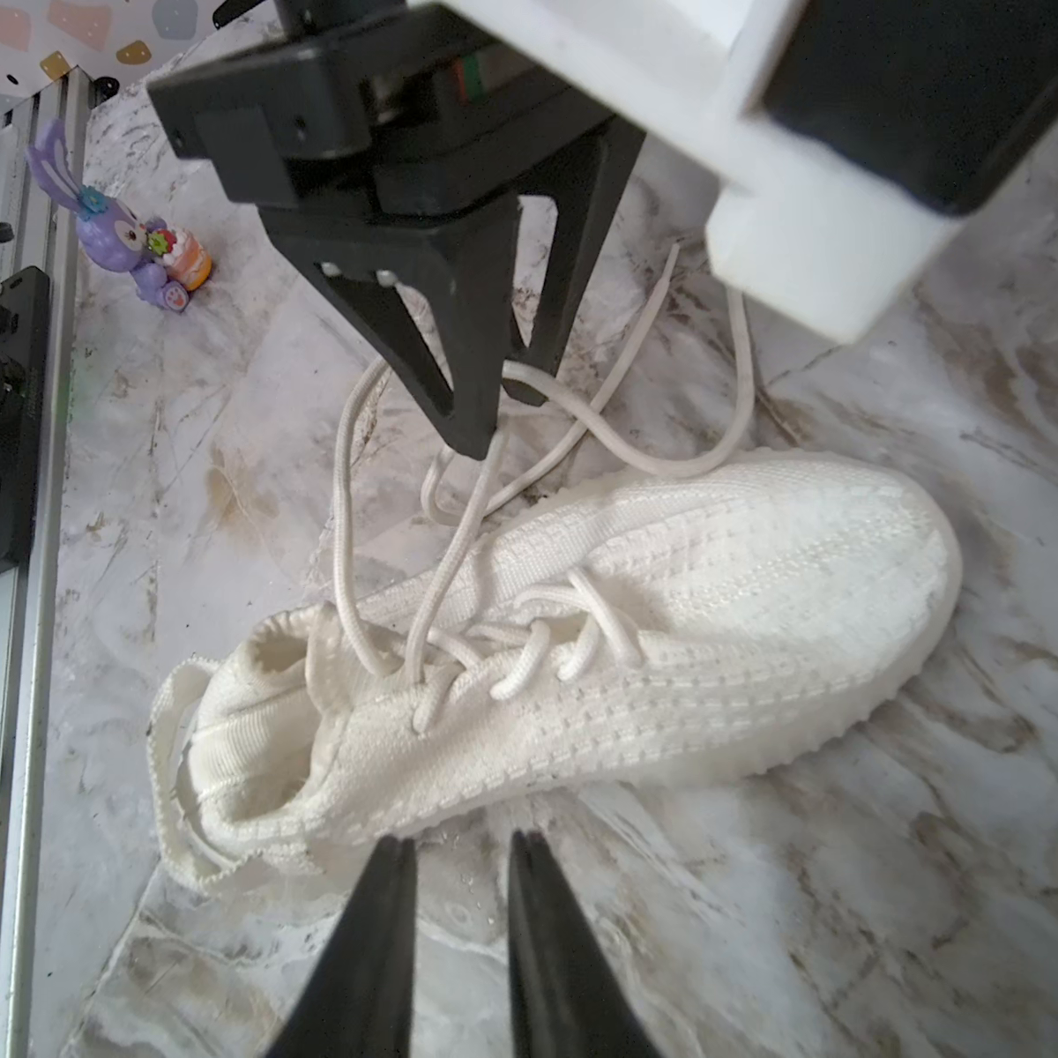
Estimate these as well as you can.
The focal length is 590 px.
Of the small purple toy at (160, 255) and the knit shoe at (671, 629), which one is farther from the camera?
The small purple toy
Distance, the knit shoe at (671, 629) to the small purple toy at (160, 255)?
12.4in
